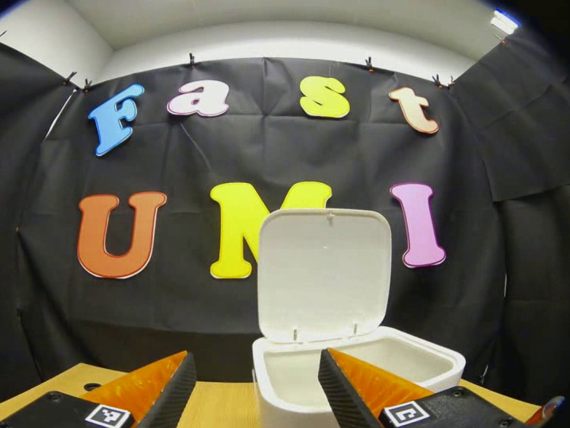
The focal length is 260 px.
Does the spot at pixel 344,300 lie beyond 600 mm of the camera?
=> no
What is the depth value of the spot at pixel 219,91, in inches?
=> 31.9
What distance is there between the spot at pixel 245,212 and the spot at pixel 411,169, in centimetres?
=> 58.3
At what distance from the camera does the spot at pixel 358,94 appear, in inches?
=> 35.8
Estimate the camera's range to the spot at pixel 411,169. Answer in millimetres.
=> 792
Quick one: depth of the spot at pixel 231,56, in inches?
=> 34.6
